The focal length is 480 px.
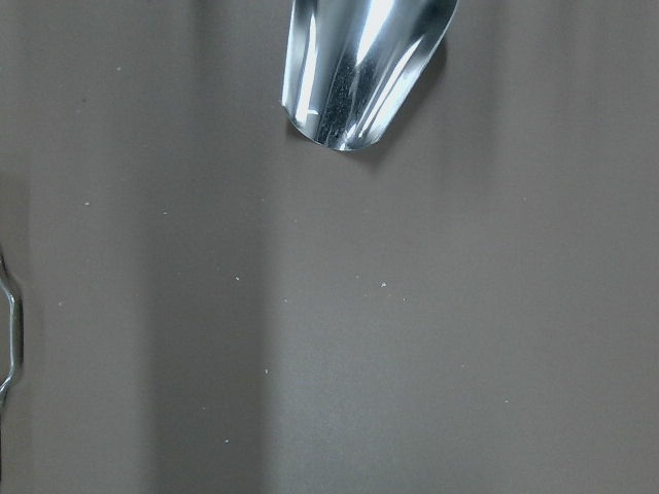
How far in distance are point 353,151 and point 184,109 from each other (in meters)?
0.12

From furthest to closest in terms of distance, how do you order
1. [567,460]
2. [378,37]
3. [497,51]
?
[567,460] → [497,51] → [378,37]

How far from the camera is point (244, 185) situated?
332 mm

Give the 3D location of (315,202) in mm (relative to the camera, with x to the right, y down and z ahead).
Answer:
(-11, -30, 332)

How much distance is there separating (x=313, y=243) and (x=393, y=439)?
15.3cm

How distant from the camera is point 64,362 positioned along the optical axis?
1.133 feet

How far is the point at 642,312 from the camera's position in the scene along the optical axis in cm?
33.2

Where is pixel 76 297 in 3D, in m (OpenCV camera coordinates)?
(-0.182, 0.038, 0.341)

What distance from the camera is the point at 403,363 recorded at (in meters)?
0.34

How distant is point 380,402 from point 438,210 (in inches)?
5.64

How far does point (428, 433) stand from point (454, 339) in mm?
72

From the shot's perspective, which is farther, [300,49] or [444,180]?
[444,180]

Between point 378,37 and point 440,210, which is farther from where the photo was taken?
point 440,210

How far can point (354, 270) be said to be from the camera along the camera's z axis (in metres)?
0.34

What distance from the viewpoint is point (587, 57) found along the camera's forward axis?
0.32m

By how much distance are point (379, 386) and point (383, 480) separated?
0.07 meters

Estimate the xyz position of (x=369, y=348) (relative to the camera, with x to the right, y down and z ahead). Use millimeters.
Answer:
(27, 73, 339)

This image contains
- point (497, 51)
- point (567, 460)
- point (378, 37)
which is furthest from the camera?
point (567, 460)

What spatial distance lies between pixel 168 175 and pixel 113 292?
0.09m

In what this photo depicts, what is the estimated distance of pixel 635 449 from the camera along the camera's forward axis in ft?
1.11

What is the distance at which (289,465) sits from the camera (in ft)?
1.14

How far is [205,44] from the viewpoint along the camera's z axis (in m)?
0.33
